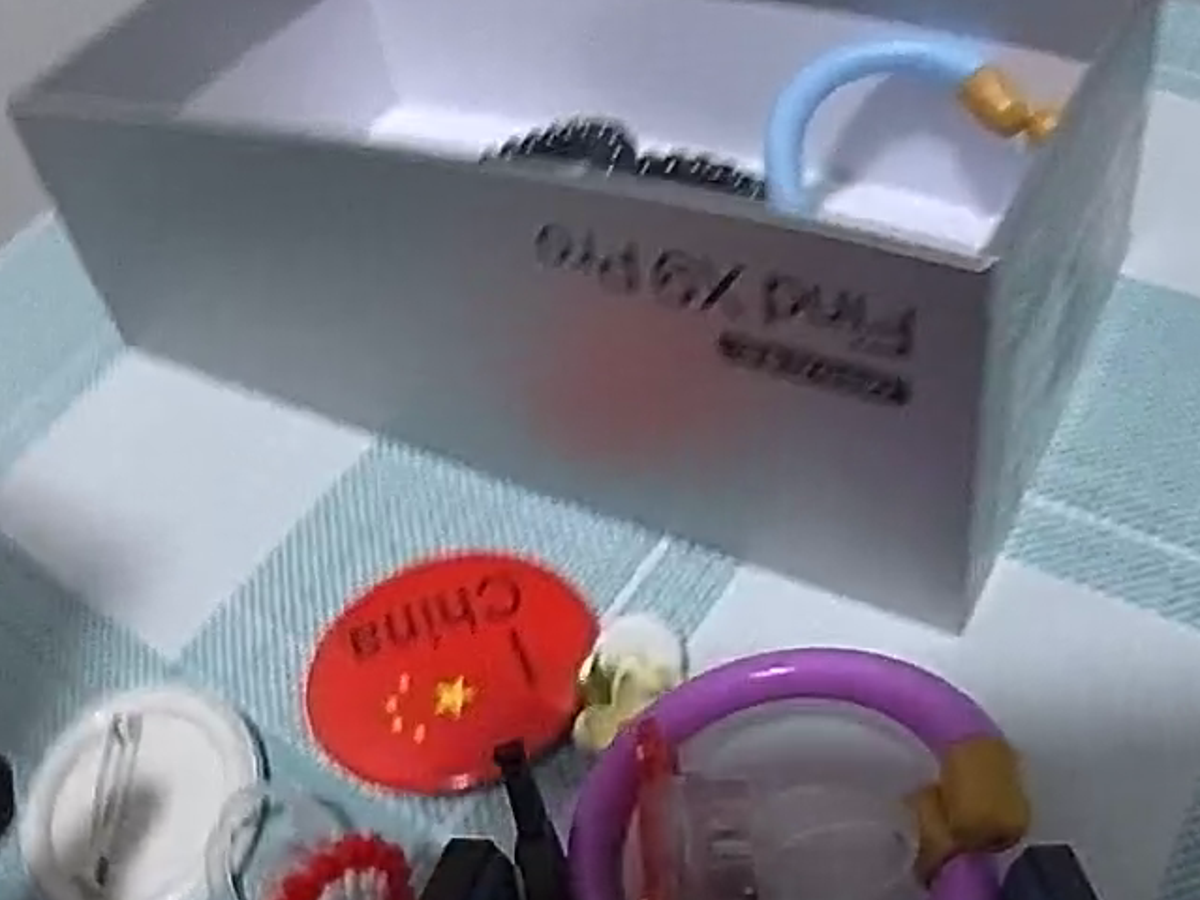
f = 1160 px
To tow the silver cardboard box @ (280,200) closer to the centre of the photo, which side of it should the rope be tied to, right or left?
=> right
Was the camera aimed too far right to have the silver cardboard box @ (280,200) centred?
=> yes
